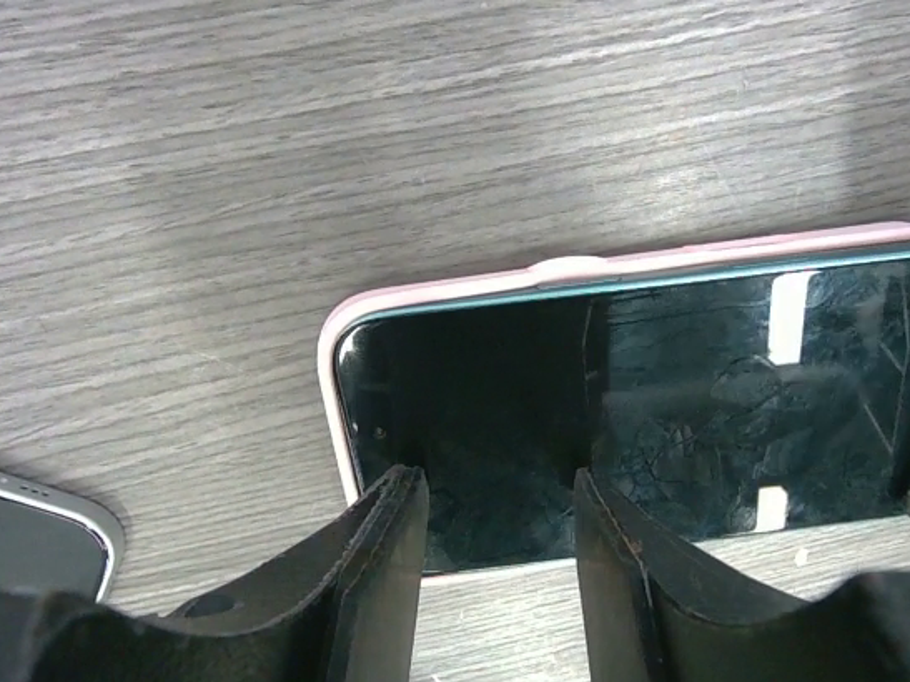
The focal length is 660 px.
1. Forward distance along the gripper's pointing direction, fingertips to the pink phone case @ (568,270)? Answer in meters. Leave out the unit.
0.028
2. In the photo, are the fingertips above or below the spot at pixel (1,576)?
Above
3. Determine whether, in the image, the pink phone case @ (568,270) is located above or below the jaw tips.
Above
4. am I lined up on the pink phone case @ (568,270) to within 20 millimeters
No
